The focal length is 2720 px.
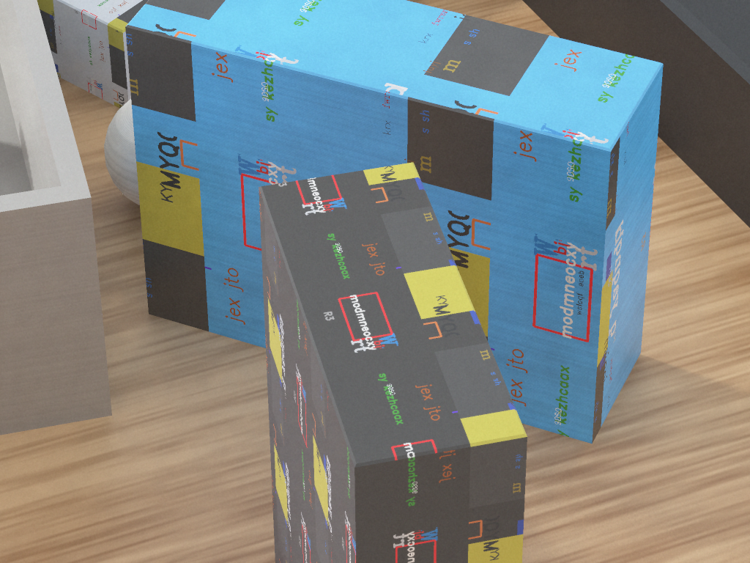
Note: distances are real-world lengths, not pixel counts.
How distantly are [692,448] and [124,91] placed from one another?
0.347 metres

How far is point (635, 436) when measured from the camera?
1.152 metres

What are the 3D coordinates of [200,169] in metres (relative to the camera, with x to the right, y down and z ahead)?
(-0.073, -0.047, 1.142)

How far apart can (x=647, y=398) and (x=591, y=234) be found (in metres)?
0.121

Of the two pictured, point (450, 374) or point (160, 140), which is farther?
point (160, 140)

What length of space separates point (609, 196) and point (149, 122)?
8.00 inches

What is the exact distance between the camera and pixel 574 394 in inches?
44.63

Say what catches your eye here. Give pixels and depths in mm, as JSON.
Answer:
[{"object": "box", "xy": [478, 141], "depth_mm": 1069}]

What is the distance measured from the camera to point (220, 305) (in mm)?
1189

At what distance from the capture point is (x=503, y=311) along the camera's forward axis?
112.1 cm

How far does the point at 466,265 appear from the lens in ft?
3.653

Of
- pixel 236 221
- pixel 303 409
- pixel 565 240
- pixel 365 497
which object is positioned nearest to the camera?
pixel 365 497

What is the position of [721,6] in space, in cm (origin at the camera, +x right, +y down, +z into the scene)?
(17.6, -14.0, 138.4)

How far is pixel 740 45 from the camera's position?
1.359 meters

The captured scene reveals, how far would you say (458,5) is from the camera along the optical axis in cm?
139.1

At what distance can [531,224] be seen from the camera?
42.72 inches

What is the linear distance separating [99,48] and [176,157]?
7.24 inches

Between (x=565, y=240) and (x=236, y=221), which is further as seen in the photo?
(x=236, y=221)
